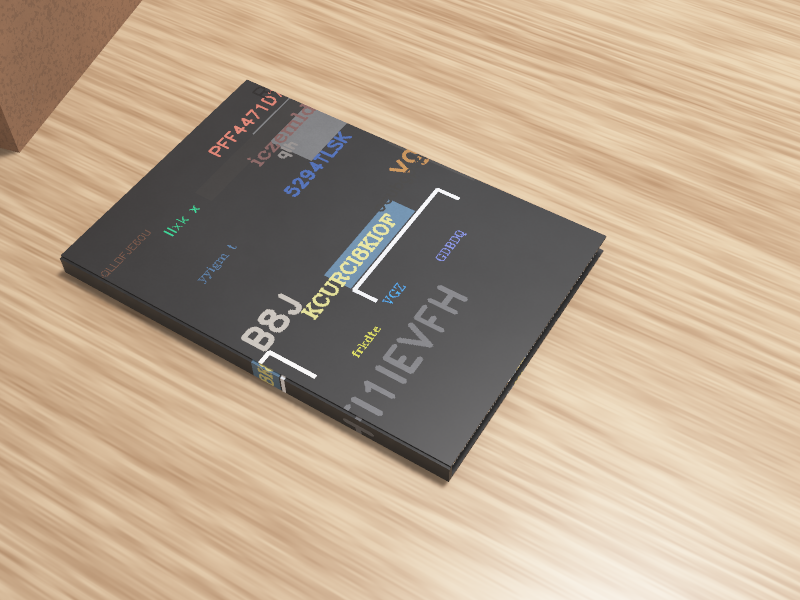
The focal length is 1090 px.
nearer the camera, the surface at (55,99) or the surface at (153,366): the surface at (153,366)
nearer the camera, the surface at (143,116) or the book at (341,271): the book at (341,271)
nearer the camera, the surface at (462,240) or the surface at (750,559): the surface at (750,559)
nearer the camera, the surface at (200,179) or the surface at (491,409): the surface at (491,409)
